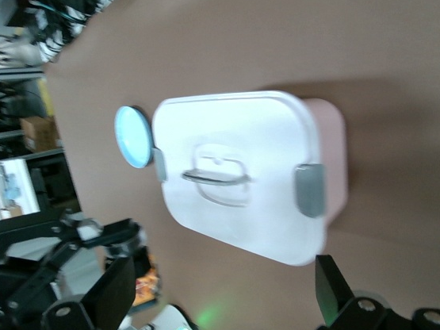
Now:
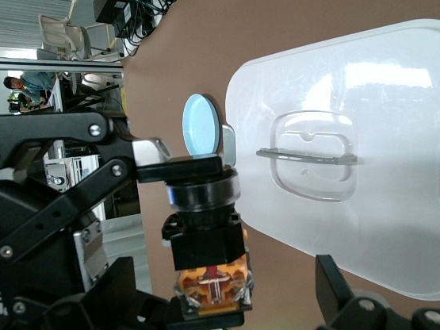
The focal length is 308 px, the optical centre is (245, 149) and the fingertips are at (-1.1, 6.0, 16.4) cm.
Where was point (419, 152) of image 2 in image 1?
[282, 176]
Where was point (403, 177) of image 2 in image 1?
[275, 191]
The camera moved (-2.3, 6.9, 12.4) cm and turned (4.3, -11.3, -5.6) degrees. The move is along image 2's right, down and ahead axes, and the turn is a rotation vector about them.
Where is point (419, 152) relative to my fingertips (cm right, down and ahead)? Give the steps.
Same point in image 1: (282, 176)
Lens distortion: small
With the camera's turn undone = (282, 176) rotated by (-4.3, 11.3, 5.6) degrees = (342, 208)
Parallax in x = 342 - 419 = -77 px
Pixels from centre = 342 - 245 = 97 px
Depth = (focal length × move right - pixels from centre × move ahead) / parallax = (308 × (-2.3) - 97 × 12.4) / (-77) = (-708.4 - 1202.8) / (-77) = -1911.2 / (-77) = 24.8 cm
Right of the camera ≈ 14.2 cm
Down from the camera ≈ 0.3 cm
From the fingertips = (right, down, depth) - fingertips = (14.2, 0.3, 24.8) - (-1.1, 6.0, 16.4) = (15.3, -5.7, 8.4) cm
Would the fingertips close on that exact spot? no
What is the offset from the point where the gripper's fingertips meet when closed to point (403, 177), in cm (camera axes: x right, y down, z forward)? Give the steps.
Same point in image 1: (275, 191)
Lens distortion: small
With the camera's turn undone = (275, 191) rotated by (-4.3, 11.3, 5.6) degrees = (333, 223)
Parallax in x = 333 - 403 = -70 px
Pixels from centre = 333 - 245 = 88 px
Depth = (focal length × move right - pixels from centre × move ahead) / parallax = (308 × (-2.3) - 88 × 12.4) / (-70) = (-708.4 - 1091.2) / (-70) = -1799.6 / (-70) = 25.7 cm
Right of the camera = (x - centre x) × depth / focal length = (403 - 245) × 25.7 / 308 = 13.2 cm
Down from the camera = (y - centre y) × depth / focal length = (177 - 149) × 25.7 / 308 = 2.3 cm
From the fingertips = (right, down, depth) - fingertips = (13.2, 2.3, 25.7) - (-1.1, 6.0, 16.4) = (14.3, -3.7, 9.3) cm
Would the fingertips close on that exact spot? no
